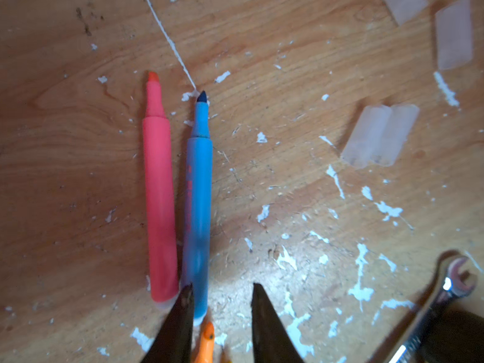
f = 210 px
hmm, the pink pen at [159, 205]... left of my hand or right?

Easy: left.

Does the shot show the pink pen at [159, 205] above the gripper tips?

Yes.

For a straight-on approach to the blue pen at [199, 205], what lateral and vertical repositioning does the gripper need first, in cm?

Adjust 1 centimetre left and 2 centimetres up.

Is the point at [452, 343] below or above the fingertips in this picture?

The point at [452, 343] appears below the fingertips in the picture.

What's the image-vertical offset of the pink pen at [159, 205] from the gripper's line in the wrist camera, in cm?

I'd say 2 centimetres up.

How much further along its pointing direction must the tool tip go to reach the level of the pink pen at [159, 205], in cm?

About 4 centimetres.

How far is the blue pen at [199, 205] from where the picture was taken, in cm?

Estimated at 12 centimetres.

